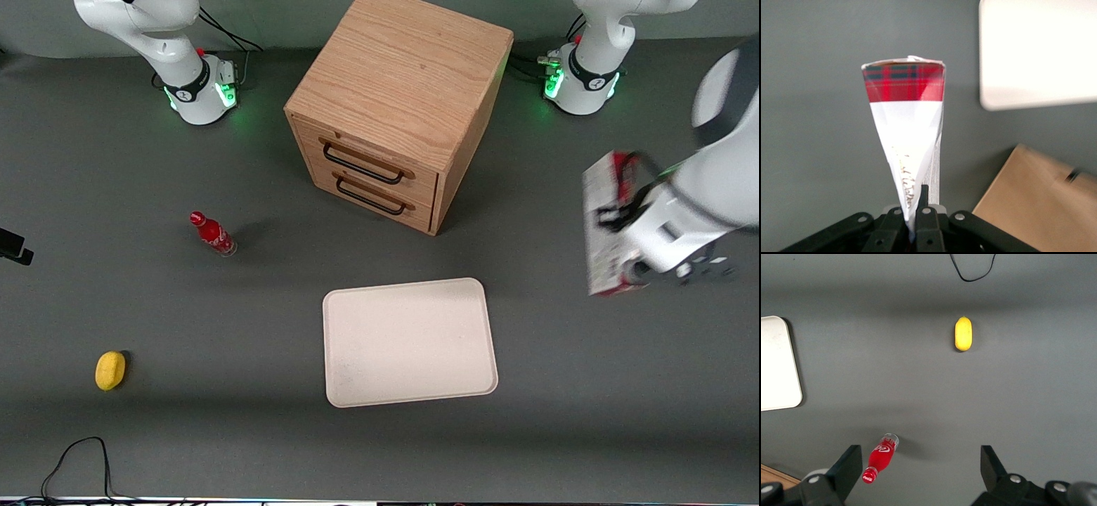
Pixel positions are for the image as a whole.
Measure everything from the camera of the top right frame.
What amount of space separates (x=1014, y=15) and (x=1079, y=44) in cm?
16.6

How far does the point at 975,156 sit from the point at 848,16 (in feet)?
1.53

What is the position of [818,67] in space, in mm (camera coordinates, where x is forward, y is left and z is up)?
(486, 269, 147)

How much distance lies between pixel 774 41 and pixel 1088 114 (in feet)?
2.58

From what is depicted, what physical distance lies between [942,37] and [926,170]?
40.5 cm

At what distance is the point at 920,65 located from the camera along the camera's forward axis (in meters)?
0.12

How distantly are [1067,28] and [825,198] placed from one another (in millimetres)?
792

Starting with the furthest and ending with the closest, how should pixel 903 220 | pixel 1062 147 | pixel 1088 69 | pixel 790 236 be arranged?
pixel 790 236, pixel 1062 147, pixel 1088 69, pixel 903 220

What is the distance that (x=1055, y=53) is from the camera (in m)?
0.47

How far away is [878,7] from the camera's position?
0.44 meters

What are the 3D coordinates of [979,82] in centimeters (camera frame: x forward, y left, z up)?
(49.6, -12.0, 11.2)

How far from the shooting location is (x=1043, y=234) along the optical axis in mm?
363

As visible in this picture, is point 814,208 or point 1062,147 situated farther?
point 814,208

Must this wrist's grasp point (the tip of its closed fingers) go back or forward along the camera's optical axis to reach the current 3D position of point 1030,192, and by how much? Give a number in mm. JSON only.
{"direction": "forward", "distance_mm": 267}

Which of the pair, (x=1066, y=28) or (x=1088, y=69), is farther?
(x=1088, y=69)

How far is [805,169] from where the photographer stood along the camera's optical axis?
0.59 m

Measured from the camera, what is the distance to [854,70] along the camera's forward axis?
19.21 inches

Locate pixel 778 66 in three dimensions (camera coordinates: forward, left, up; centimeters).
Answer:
(48.6, 36.6, 15.0)

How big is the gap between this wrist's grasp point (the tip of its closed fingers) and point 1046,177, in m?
0.35

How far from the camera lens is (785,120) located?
53.8 centimetres

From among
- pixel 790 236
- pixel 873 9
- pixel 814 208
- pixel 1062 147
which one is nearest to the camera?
pixel 873 9

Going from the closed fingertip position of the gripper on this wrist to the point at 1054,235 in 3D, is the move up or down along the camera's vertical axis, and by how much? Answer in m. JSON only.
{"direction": "down", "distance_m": 0.129}

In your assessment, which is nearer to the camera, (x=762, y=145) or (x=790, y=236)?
(x=762, y=145)

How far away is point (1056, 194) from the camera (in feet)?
1.22

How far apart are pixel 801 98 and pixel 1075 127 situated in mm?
716

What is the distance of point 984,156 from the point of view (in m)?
0.57

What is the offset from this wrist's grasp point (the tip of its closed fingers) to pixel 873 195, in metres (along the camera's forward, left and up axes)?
(0.461, 0.163, -0.153)
